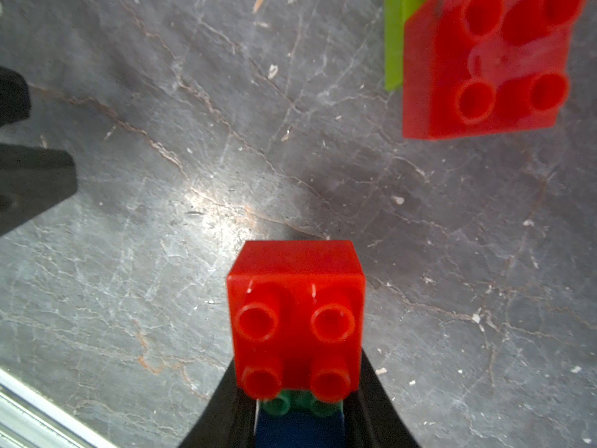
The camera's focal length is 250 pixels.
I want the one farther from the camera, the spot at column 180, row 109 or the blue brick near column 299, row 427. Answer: The spot at column 180, row 109
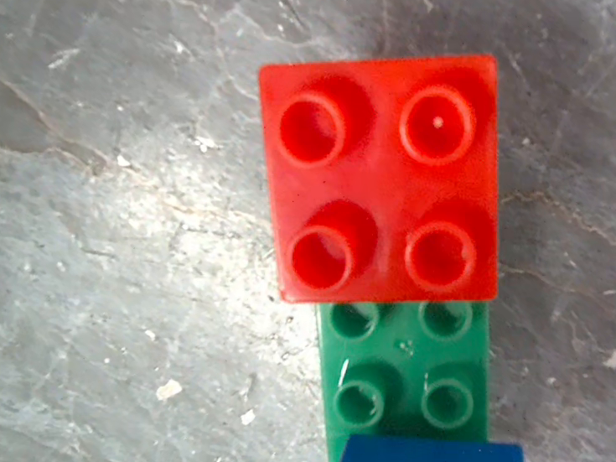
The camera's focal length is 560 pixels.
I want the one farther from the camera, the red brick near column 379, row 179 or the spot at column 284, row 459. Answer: The spot at column 284, row 459
